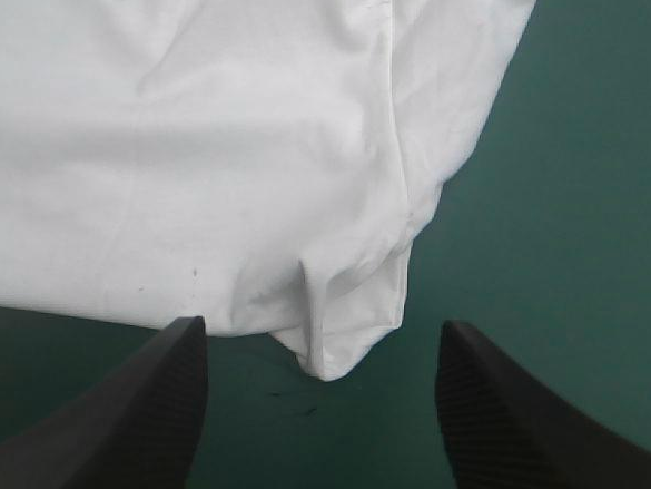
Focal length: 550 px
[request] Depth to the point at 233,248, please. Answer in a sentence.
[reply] From the lens, the point at 233,248 is about 0.268 metres away.
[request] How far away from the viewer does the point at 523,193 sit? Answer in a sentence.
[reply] In this image, the depth of the point at 523,193 is roughly 0.274 metres.
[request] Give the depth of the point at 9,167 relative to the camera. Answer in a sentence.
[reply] From where the picture was taken, the point at 9,167 is about 0.271 metres away.
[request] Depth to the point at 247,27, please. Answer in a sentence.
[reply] Relative to the camera, the point at 247,27 sits at a depth of 0.274 metres.
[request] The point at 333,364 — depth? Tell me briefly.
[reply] The scene depth at the point at 333,364 is 0.264 metres.
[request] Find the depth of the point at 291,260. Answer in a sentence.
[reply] The range from the camera to the point at 291,260 is 0.258 metres.
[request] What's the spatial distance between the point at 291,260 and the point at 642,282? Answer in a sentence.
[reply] The direct distance between the point at 291,260 and the point at 642,282 works out to 0.169 metres.
